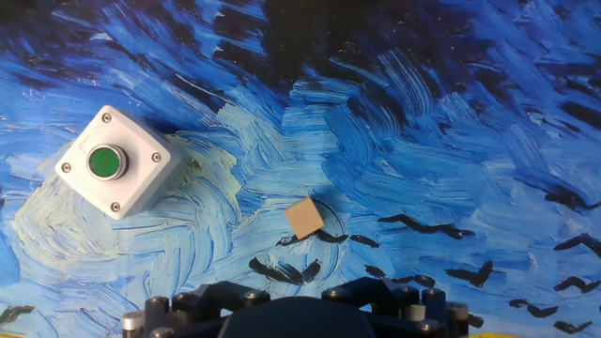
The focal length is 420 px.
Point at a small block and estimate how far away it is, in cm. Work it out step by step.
Position in the image: (303, 216)
Endpoints: (296, 204), (312, 232)
Apparent span = √((312 − 296)² + (232 − 204)²) = 32 px
True span ≈ 2.9 cm
Distance from the camera = focal length × true span ÷ apparent span = 420 × 2.9 ÷ 32 = 38.1 cm
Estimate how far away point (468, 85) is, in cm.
42.4
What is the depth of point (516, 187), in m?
0.424
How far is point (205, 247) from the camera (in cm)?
41.8
